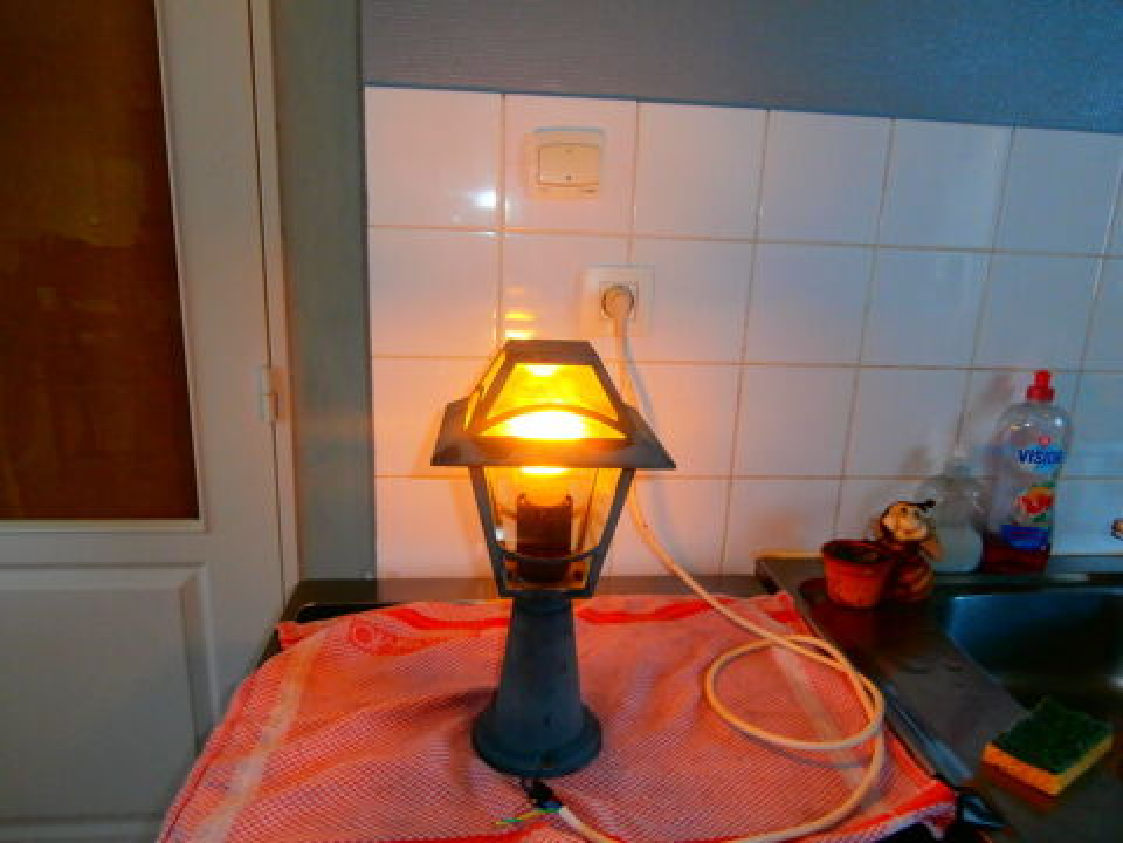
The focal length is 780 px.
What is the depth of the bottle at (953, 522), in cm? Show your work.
Opposite edges: (953, 457), (962, 574)
Actual span ≈ 15.1 cm
Span in the image = sqrt((962 - 953)^2 + (574 - 457)^2) = 117 px
Depth = focal length * actual span / span in the image = 780 * 15.1 / 117 = 100.7 cm
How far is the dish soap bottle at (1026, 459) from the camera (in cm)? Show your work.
Opposite edges: (1043, 369), (1006, 574)
Actual span ≈ 26.8 cm
Span in the image = sqrt((1043 - 1006)^2 + (574 - 369)^2) = 208 px
Depth = focal length * actual span / span in the image = 780 * 26.8 / 208 = 100.5 cm
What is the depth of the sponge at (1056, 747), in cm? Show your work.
Opposite edges: (982, 761), (1113, 733)
Actual span ≈ 11.7 cm
Span in the image = sqrt((1113 - 982)^2 + (761 - 733)^2) = 134 px
Depth = focal length * actual span / span in the image = 780 * 11.7 / 134 = 68.1 cm
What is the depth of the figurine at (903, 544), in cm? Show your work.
Opposite edges: (901, 500), (913, 602)
Actual span ≈ 12.6 cm
Span in the image = sqrt((913 - 901)^2 + (602 - 500)^2) = 103 px
Depth = focal length * actual span / span in the image = 780 * 12.6 / 103 = 95.4 cm
